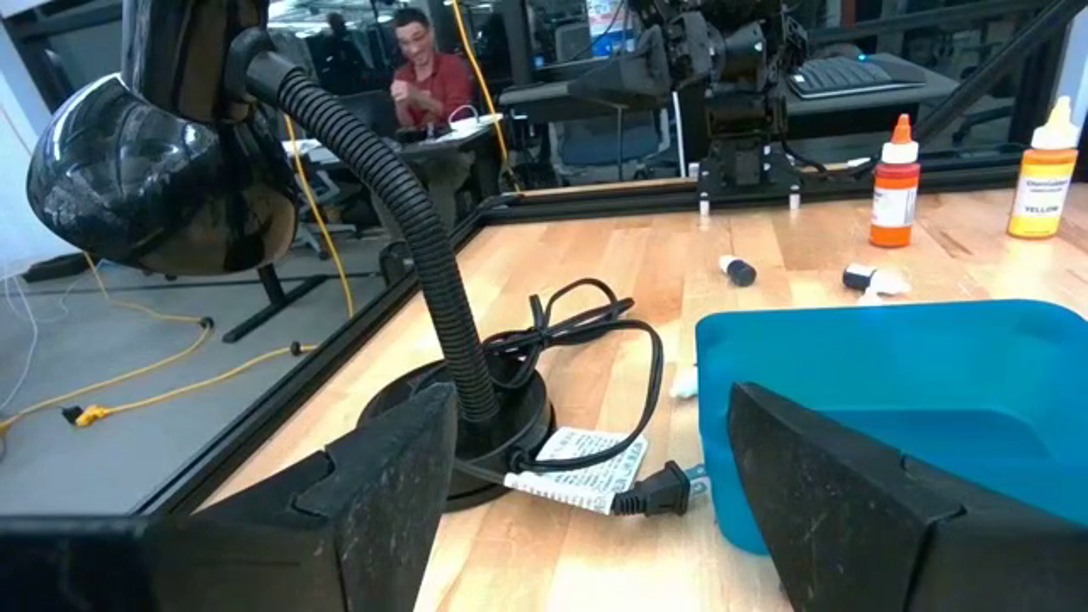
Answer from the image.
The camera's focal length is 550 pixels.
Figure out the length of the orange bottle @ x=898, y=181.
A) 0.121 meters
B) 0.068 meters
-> A)
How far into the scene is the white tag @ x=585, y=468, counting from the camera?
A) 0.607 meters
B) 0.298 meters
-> B)
